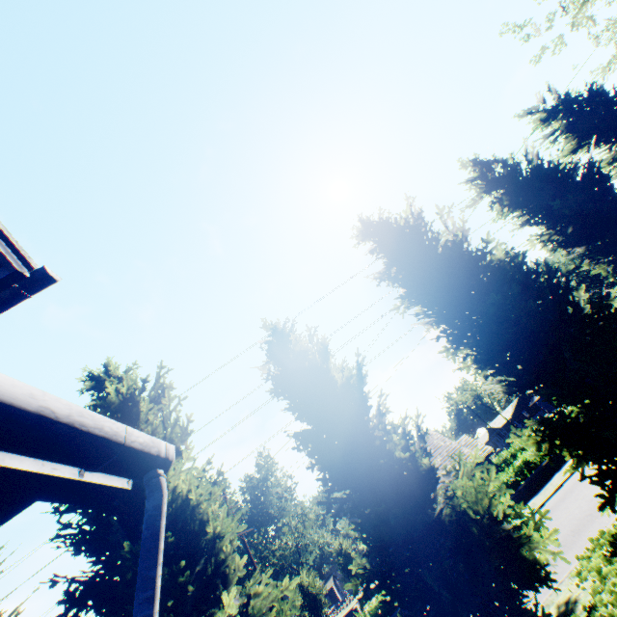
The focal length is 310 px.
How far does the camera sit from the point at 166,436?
8.69 m

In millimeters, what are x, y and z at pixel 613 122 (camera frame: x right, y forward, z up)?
(12294, 12430, 7477)

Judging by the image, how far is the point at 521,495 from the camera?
20094 millimetres

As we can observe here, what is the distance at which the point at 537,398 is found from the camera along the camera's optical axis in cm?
6838

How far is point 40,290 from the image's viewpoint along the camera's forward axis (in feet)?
13.6

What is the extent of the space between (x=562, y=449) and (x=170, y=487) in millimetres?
9784

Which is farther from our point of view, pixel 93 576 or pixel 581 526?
pixel 581 526

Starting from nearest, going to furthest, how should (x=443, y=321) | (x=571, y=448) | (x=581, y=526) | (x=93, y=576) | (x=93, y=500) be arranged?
(x=93, y=500) → (x=93, y=576) → (x=571, y=448) → (x=443, y=321) → (x=581, y=526)

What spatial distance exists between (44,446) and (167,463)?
79 centimetres

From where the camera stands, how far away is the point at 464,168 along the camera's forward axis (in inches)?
527

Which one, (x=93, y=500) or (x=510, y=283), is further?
(x=510, y=283)

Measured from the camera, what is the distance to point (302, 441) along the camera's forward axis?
7.84 m

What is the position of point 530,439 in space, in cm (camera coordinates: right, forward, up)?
(521, 723, -306)

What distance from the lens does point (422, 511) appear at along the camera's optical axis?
264 inches

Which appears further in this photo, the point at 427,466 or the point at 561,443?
the point at 561,443

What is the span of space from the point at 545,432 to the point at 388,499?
4.13 m

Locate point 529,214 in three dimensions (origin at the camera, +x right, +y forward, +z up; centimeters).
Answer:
(847, 1180, 360)

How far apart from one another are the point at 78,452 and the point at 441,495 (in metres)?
8.45

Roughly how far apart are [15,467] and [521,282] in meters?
10.4

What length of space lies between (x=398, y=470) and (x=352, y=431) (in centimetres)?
138

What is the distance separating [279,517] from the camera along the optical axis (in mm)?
74750

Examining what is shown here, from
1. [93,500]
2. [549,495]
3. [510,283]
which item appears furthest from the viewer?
[549,495]

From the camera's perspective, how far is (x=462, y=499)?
19.2ft
